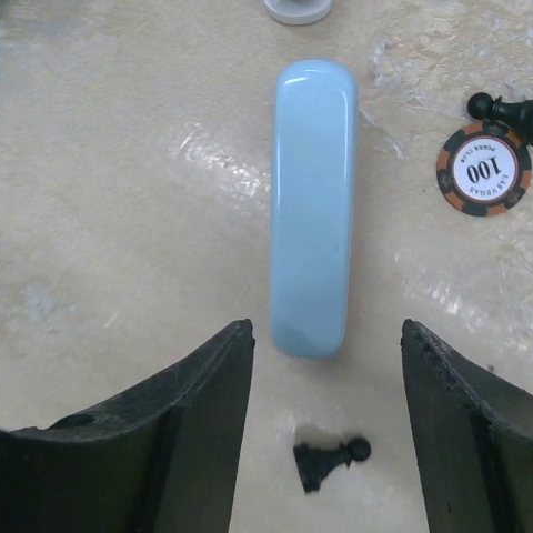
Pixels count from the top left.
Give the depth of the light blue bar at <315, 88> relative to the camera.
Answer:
0.154 m.
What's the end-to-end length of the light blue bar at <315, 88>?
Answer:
0.101 m.
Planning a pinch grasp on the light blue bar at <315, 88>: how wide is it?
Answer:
0.027 m.
